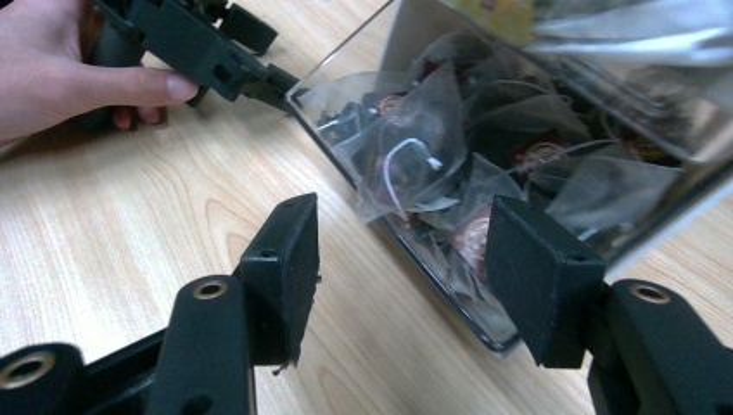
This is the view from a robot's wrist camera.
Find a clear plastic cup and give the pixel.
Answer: This photo doesn't show any clear plastic cup.
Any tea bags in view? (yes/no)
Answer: Yes
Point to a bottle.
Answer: I don't see the bottle anywhere in the frame.
